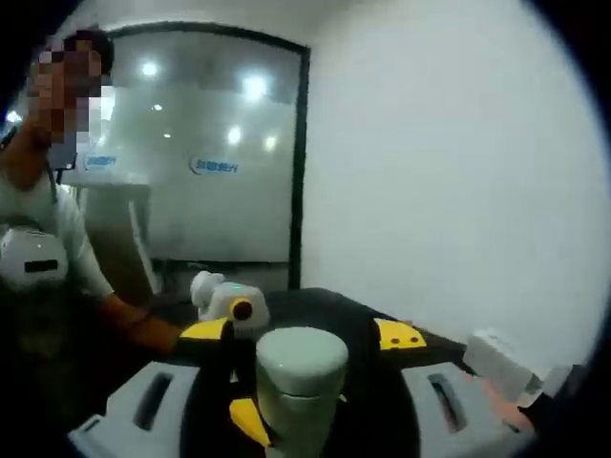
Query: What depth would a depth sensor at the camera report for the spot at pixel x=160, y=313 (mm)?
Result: 400 mm
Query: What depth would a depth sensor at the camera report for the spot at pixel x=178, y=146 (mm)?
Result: 762 mm
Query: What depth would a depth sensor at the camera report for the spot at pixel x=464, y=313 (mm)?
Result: 316 mm
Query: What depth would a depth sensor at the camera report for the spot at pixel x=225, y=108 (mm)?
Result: 850 mm
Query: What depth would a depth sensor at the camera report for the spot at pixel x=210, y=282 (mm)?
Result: 201 mm
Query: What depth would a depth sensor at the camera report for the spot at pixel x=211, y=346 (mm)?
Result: 73 mm
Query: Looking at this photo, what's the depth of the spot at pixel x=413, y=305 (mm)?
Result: 451 mm
